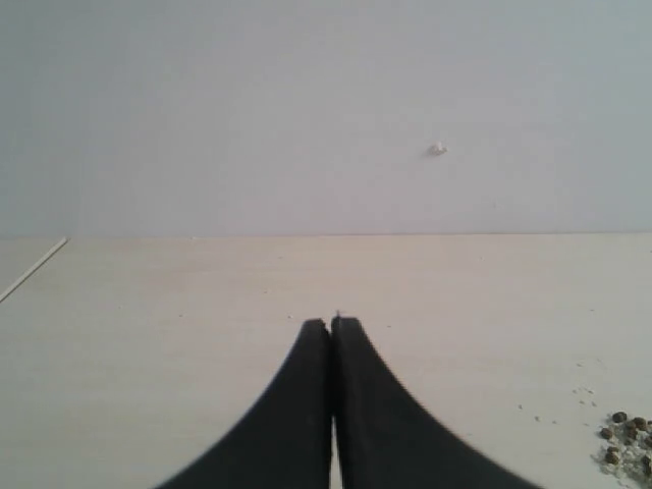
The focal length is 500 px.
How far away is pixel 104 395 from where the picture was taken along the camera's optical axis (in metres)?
0.424

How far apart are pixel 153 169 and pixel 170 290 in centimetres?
18.1

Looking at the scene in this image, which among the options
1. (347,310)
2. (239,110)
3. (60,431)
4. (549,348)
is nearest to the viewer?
(60,431)

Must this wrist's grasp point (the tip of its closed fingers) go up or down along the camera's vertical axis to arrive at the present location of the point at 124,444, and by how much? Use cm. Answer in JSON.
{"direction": "down", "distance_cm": 13.3}

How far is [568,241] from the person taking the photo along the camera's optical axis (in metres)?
0.680

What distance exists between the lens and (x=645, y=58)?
600 mm

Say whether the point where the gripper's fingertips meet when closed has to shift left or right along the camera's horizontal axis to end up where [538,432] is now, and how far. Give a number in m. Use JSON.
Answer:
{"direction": "right", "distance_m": 0.158}

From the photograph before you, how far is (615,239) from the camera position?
2.242 feet

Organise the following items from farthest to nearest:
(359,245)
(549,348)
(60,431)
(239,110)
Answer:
(359,245) → (239,110) → (549,348) → (60,431)

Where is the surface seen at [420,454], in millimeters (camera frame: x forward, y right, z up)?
(65, 12, -30)

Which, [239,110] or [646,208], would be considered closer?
[239,110]

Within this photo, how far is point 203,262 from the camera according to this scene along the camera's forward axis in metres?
0.647

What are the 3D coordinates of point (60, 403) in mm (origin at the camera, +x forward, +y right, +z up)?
(416, -217, -150)

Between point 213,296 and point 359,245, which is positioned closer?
point 213,296

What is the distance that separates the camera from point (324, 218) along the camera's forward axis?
70.2cm

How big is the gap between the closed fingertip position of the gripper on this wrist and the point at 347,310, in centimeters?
42.1

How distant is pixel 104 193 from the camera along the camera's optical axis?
687 millimetres

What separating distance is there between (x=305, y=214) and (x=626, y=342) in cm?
40.2

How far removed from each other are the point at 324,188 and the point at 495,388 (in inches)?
13.72

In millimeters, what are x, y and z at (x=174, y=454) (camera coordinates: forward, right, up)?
(366, -108, -168)

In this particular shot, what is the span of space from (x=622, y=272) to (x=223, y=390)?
1.571 feet

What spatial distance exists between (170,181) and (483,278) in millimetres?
422

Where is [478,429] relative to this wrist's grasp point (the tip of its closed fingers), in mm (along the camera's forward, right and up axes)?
(263, 115, -125)

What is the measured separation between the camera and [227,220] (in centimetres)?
70.4

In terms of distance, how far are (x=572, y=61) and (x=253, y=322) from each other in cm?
47.9

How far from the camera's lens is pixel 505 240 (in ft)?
2.254
